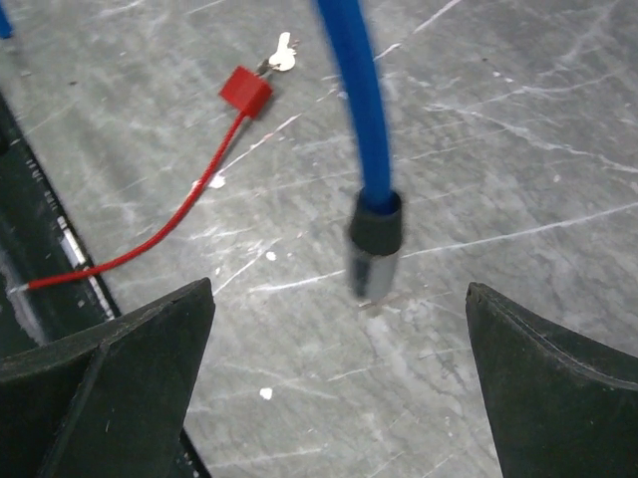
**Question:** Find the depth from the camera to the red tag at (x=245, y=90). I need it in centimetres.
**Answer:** 35.1 centimetres

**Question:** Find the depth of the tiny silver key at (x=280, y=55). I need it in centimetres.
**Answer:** 36.7 centimetres

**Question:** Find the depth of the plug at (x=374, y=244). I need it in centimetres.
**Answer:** 16.8 centimetres

